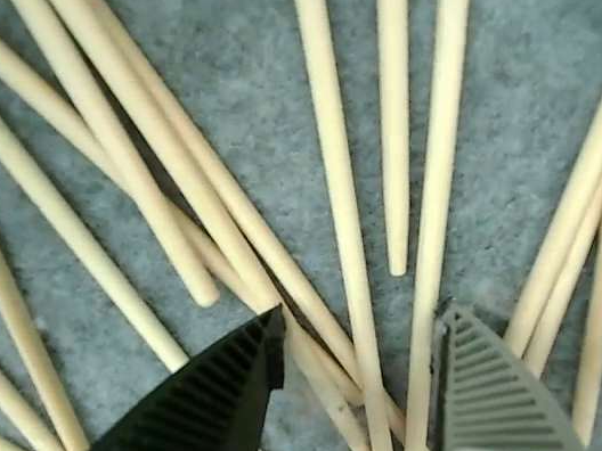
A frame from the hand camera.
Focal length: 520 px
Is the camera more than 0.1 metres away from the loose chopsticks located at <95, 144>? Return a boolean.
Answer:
true
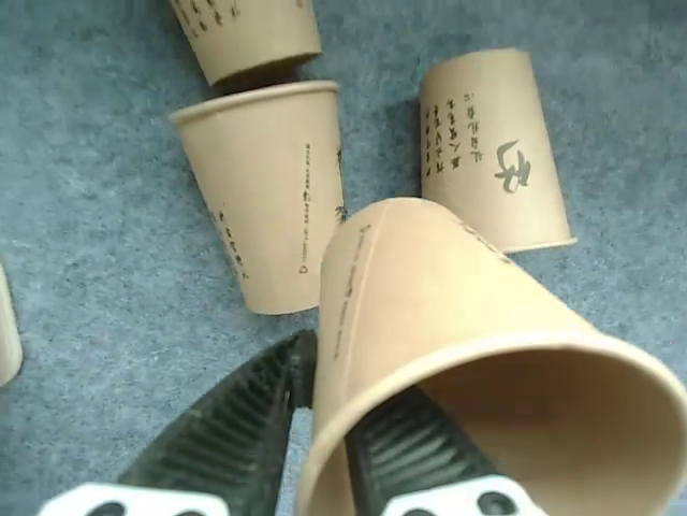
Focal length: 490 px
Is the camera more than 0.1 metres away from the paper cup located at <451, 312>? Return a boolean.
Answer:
false
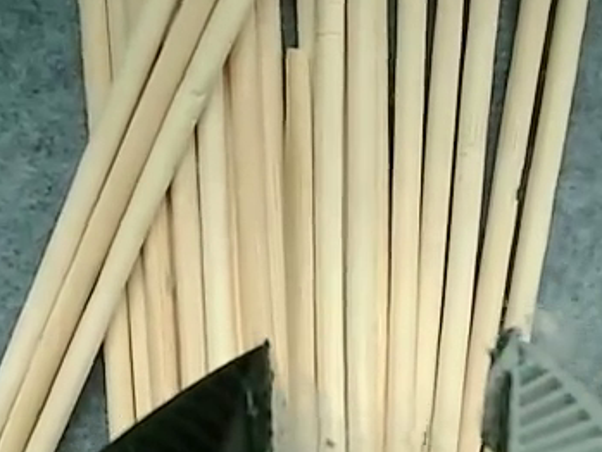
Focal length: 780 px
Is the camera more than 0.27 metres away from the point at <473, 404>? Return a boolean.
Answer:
false
